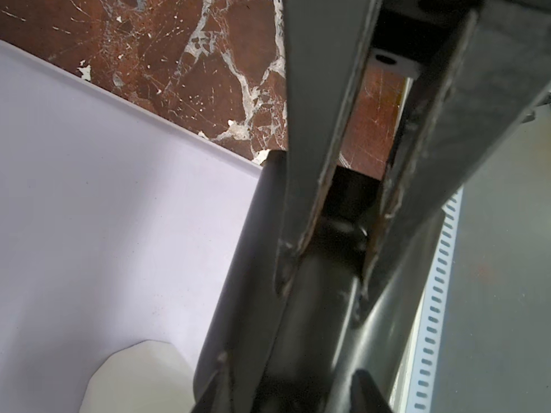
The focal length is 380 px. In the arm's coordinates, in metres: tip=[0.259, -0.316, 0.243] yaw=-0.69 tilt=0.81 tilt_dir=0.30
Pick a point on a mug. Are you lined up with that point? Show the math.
Mug: pixel (311, 361)
Going straight down, the gripper lands at: (293, 385)
Error right in the image ≈ 0.001 m
Error up in the image ≈ 0.006 m
Image right, in the arm's axes = (cos(yaw), sin(yaw)) = (cos(-0.69), sin(-0.69)) = (0.771, -0.637)
Image up, in the arm's axes = (-sin(yaw), cos(yaw)) = (0.637, 0.771)
Move = error right × image right + error up × image up = 0.001 × (0.771, -0.637) + 0.006 × (0.637, 0.771) = (0.005, 0.004) m
Goal = tip + move = (0.259, -0.316) + (0.005, 0.004) = (0.264, -0.312) m
Distance to move = √(0.005² + 0.004²) = 0.006 m
Lined up (within 0.02 m)? 0.006 < 0.02, so yes
